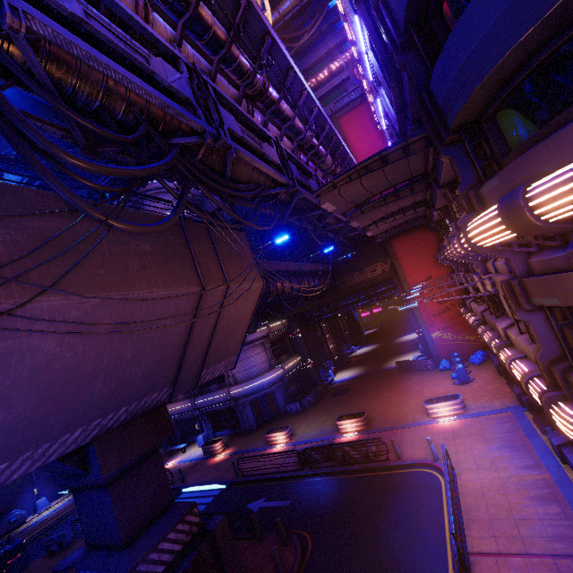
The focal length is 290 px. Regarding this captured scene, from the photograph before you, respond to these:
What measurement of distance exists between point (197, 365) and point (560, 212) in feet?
38.9

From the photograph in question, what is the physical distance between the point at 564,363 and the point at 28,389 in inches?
484

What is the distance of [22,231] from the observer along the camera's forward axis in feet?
20.0

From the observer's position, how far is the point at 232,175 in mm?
10062

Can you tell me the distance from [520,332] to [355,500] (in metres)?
10.3

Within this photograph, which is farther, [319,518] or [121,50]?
[319,518]

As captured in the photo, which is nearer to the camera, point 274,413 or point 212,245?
point 212,245

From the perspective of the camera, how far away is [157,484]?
33.1 ft

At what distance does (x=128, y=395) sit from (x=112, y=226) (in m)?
6.51

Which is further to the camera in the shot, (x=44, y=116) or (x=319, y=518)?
(x=319, y=518)

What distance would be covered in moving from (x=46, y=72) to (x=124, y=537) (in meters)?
12.0

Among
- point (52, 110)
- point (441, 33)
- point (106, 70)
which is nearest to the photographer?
point (106, 70)

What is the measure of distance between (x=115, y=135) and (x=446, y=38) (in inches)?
316

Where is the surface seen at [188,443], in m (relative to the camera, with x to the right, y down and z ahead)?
(-10.81, 17.33, 31.59)

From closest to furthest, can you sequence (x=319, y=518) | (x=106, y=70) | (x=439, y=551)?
(x=106, y=70)
(x=439, y=551)
(x=319, y=518)

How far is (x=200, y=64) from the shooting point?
363 inches

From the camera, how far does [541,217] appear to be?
4.93m

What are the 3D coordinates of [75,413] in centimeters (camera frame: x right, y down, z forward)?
(-569, 342, 774)

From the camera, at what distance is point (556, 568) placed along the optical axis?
7.69m

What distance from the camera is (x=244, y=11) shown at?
893cm

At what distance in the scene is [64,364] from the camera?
6.89m

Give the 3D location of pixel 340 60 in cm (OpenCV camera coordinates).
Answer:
(665, -2774, 3516)

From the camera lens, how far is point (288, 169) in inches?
504
